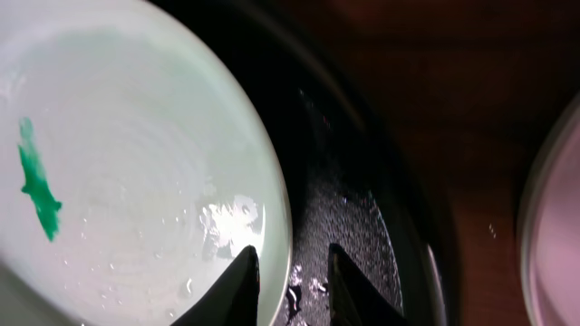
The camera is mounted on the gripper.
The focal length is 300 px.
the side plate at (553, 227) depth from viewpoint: 10.8 cm
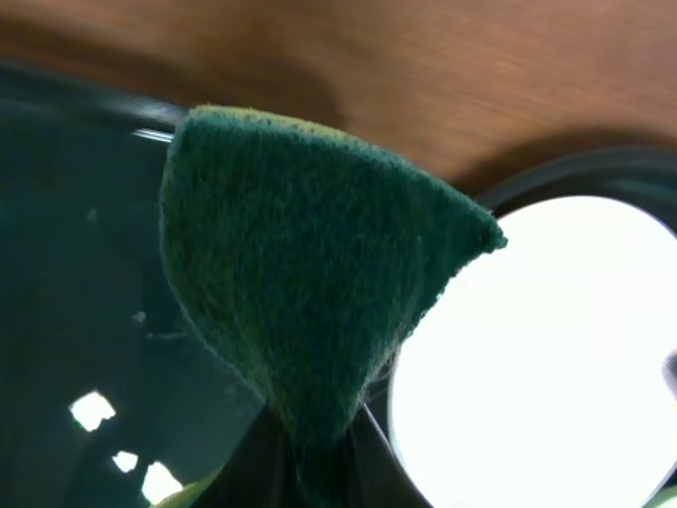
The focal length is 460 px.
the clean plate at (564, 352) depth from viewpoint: 25.4 cm
